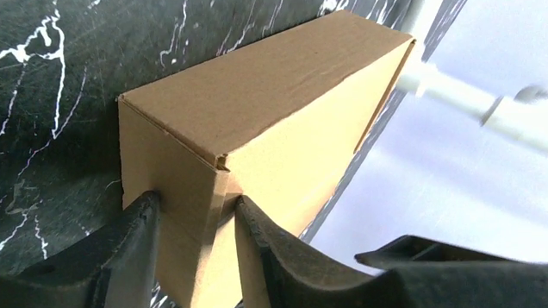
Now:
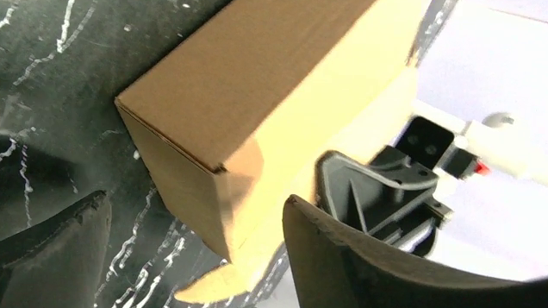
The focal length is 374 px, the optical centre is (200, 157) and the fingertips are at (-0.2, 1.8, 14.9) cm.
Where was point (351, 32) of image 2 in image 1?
[341, 84]
